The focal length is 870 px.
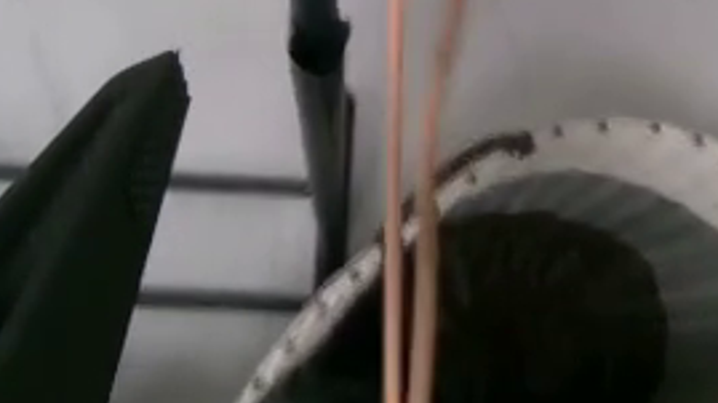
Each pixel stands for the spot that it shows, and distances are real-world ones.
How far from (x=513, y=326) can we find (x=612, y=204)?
0.757 ft

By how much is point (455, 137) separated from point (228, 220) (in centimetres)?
30.6

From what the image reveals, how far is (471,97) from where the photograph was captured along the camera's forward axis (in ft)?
3.728

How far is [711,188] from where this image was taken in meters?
0.728

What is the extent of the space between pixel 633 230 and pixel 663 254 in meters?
0.040

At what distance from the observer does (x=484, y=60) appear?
3.757 feet

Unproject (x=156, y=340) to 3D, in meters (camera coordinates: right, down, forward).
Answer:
(-0.237, 0.161, 1.071)

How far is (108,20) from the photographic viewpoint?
3.727 ft

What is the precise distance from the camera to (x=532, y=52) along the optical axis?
3.780ft

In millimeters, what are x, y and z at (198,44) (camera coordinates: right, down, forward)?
(-207, -208, 1134)

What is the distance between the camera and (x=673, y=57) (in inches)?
45.68

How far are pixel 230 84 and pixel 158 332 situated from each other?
31.9cm

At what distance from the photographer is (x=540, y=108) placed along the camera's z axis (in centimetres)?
114.1

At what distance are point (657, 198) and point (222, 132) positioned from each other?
564 mm

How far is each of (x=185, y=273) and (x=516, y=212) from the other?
415 millimetres

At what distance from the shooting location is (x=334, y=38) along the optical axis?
36.7 centimetres

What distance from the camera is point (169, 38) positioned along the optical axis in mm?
1132

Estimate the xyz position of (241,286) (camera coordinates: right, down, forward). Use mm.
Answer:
(-139, 100, 1080)
